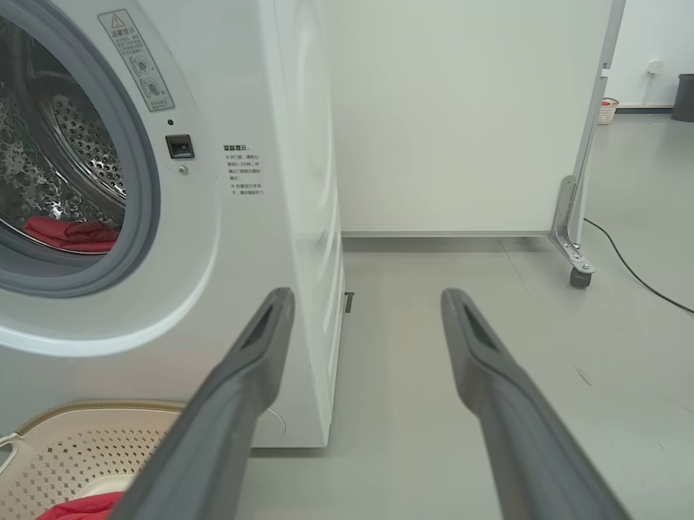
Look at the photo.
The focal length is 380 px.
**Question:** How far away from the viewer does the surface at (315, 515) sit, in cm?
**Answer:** Approx. 48.1 centimetres

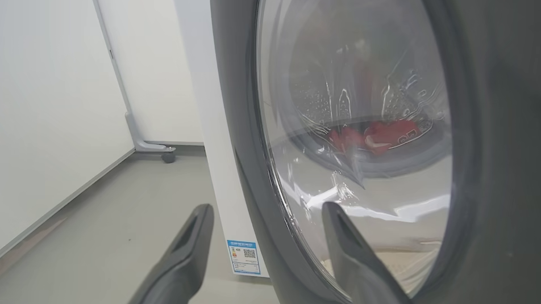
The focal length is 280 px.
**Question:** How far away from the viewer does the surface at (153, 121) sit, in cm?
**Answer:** Approx. 114.4 centimetres

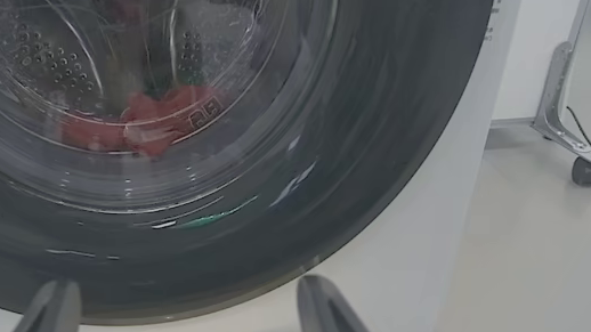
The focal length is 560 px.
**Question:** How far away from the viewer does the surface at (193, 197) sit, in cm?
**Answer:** Approx. 43.0 centimetres

